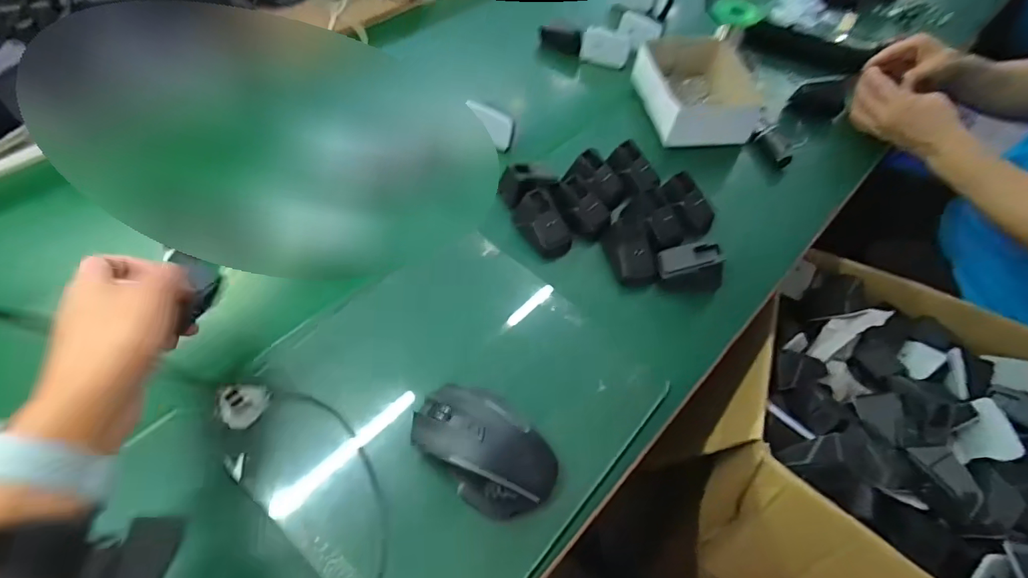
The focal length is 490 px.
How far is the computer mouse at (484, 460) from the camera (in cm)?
38.9
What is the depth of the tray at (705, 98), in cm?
66.0
